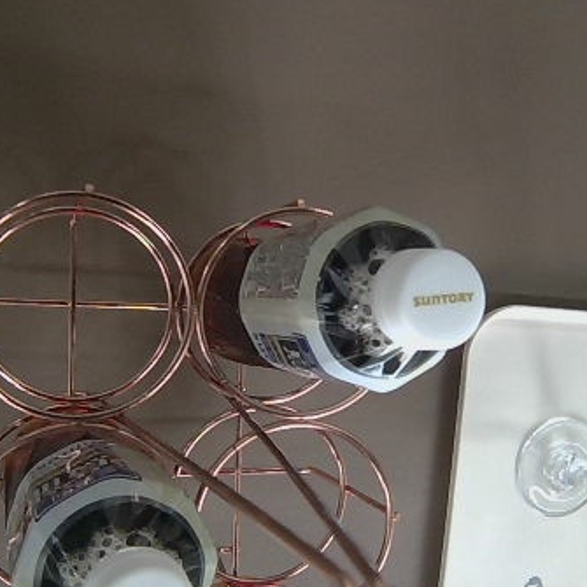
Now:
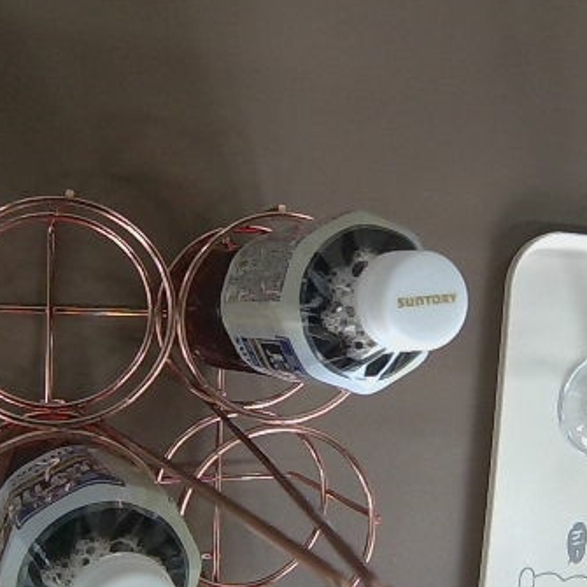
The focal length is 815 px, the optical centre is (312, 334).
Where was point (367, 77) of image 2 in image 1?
[334, 159]
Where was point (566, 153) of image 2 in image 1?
[530, 227]
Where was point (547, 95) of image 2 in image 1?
[512, 172]
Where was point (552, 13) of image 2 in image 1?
[519, 94]
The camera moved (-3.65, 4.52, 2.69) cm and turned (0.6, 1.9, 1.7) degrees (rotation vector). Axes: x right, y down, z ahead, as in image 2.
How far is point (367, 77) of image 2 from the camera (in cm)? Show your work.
Same point in image 1: (334, 159)
Lens distortion: small
Corrected for the turn = (334, 159) rotated by (-0.6, -1.9, -1.7) degrees = (302, 168)
Parallax in y = 168 − 77 = 91 px
Pixels from centre = 168 − 334 = -166 px
Depth = (focal length × move down − pixels from centre × move ahead) ÷ parallax = (815 × 4.52 − (-166) × 2.69) ÷ 91 = (3683.8 − (-446.54)) ÷ 91 = 4130.34 ÷ 91 = 45.4 cm
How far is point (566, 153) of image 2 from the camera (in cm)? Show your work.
Same point in image 1: (530, 227)
Lens distortion: small
Corrected for the turn = (530, 227) rotated by (-0.6, -1.9, -1.7) degrees = (498, 231)
Parallax in y = 231 − 153 = 78 px
Pixels from centre = 231 − 334 = -103 px
Depth = (focal length × move down − pixels from centre × move ahead) ÷ parallax = (815 × 4.52 − (-103) × 2.69) ÷ 78 = (3683.8 − (-277.07)) ÷ 78 = 3960.87 ÷ 78 = 50.8 cm
